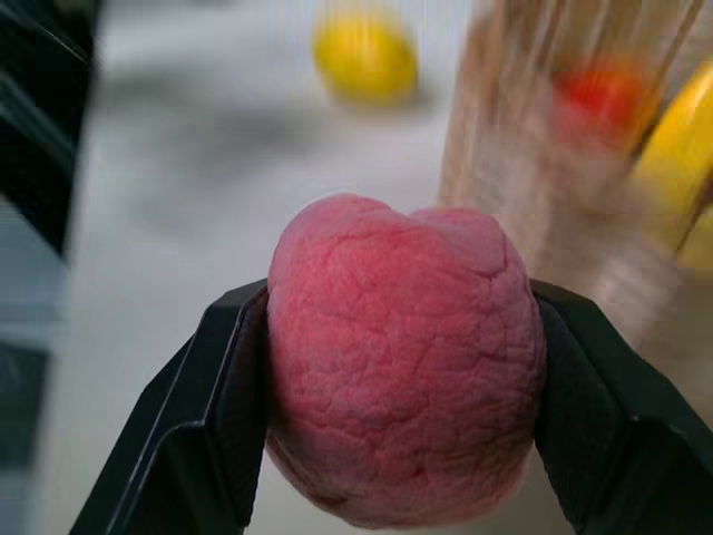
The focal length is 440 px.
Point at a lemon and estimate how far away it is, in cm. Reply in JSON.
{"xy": [364, 52], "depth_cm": 27.3}
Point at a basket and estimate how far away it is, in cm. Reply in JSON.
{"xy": [565, 197], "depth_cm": 11.9}
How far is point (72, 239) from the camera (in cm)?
24.0
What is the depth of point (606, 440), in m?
0.060
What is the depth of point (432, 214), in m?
0.085
